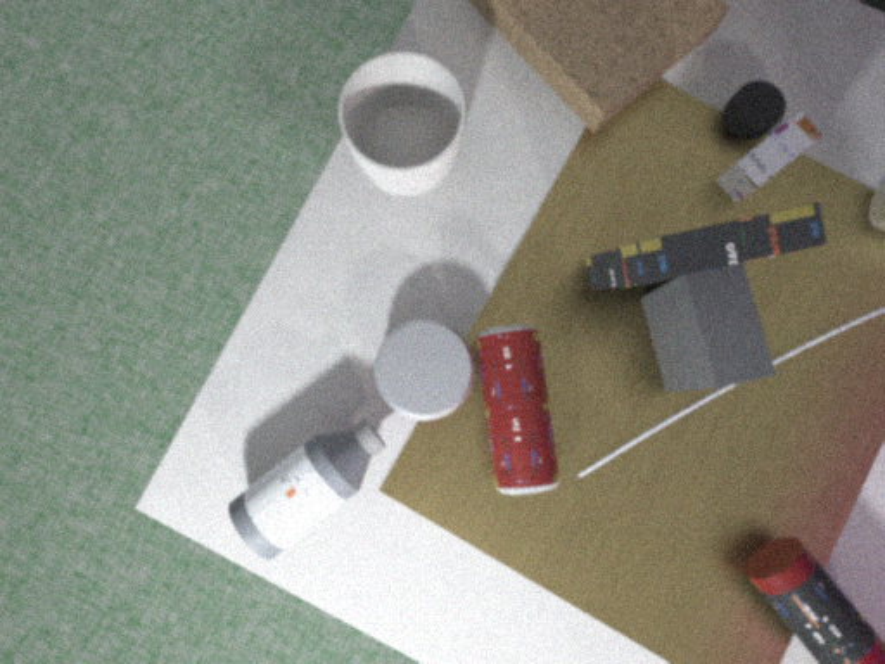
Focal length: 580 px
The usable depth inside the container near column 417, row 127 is 6.9 cm.
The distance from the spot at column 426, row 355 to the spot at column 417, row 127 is 21.9 cm.
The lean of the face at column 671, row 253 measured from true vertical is 80°.
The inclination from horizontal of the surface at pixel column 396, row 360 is 0°.
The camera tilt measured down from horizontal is 82°.
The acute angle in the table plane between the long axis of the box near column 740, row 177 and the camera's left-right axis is 39°.
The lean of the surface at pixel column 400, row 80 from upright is 6°.
